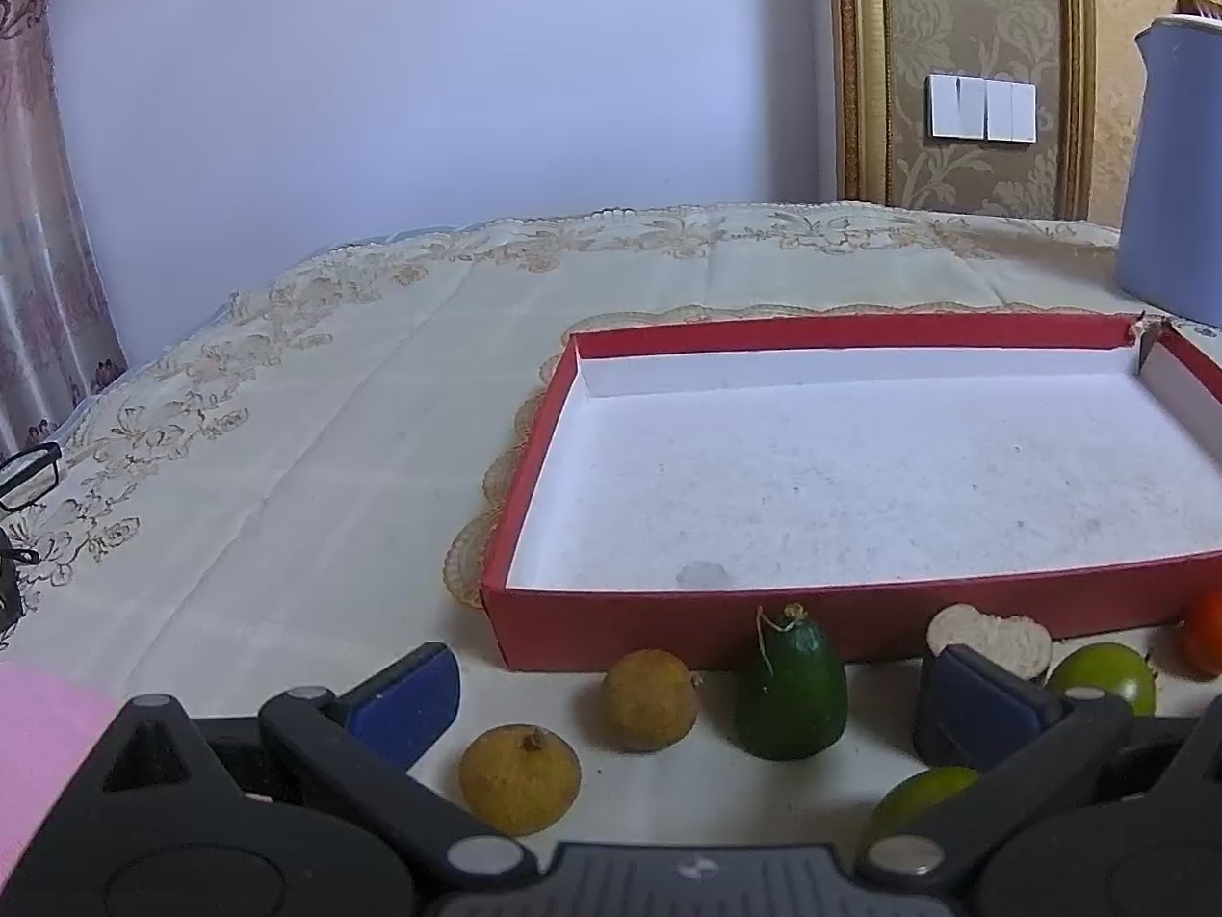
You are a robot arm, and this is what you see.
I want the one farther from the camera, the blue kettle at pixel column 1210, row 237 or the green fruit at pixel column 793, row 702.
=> I'd go with the blue kettle.
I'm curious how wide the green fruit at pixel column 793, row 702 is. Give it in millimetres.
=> About 27 mm, judging by the image.
